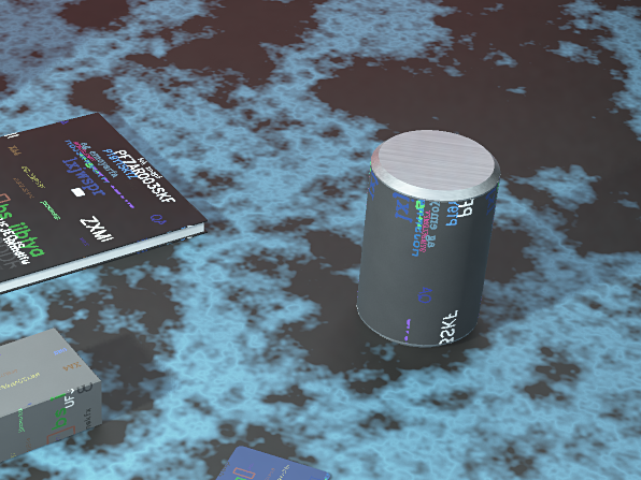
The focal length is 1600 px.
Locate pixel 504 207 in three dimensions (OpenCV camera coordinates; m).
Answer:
(0.124, -0.022, 1.078)

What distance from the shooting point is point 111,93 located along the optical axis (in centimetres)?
117.1

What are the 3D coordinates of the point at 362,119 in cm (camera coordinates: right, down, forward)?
(3.1, -8.8, 116.4)

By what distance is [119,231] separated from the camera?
100.6cm

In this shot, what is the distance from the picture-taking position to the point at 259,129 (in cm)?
114.2

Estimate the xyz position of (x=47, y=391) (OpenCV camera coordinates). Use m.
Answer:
(-0.144, 0.080, 0.839)

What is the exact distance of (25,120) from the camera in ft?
3.71

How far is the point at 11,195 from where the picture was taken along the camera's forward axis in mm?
1032

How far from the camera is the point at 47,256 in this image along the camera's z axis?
979 mm

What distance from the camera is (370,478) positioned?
84.8 centimetres

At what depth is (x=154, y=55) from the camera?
1225mm

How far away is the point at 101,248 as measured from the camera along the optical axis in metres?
0.99
